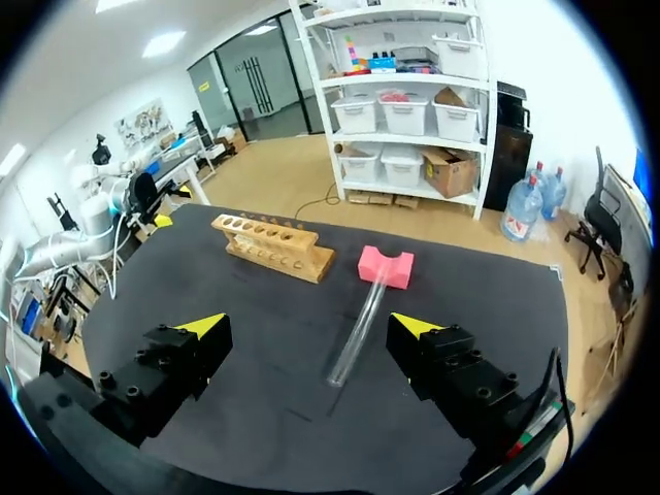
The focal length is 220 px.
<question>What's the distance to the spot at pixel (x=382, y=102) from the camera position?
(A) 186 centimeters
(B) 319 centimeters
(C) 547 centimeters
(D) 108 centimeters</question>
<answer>(D)</answer>
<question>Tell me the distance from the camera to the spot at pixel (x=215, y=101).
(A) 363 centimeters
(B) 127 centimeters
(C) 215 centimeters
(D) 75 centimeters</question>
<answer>(A)</answer>
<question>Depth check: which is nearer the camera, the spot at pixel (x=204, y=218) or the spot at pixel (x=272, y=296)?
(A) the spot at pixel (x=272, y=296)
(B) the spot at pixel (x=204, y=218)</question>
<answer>(A)</answer>
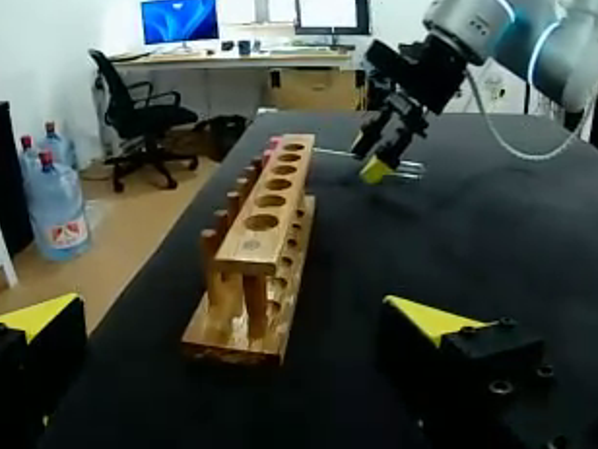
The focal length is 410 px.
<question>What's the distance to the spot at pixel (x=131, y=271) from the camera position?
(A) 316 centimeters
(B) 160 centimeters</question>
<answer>(B)</answer>
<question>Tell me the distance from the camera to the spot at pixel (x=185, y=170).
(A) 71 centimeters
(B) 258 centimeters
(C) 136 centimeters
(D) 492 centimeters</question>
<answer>(B)</answer>
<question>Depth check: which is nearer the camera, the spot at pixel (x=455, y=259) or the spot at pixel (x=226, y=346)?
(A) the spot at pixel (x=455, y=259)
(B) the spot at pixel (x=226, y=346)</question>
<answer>(B)</answer>
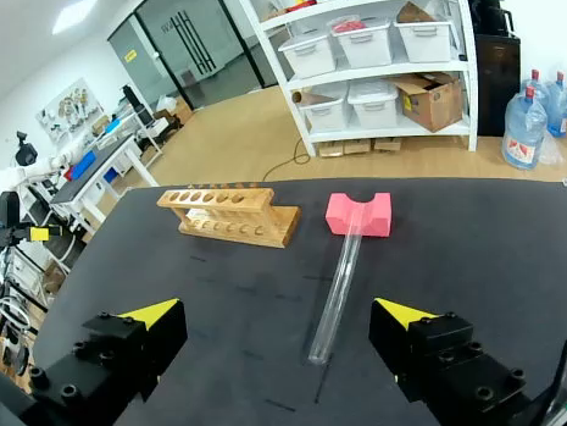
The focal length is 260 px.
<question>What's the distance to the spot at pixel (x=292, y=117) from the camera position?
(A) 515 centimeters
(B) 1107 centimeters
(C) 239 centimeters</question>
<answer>(C)</answer>
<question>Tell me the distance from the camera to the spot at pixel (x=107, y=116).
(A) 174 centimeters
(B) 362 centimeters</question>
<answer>(B)</answer>
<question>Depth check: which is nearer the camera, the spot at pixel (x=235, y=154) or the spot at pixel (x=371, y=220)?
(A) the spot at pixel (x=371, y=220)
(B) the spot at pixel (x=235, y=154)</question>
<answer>(A)</answer>
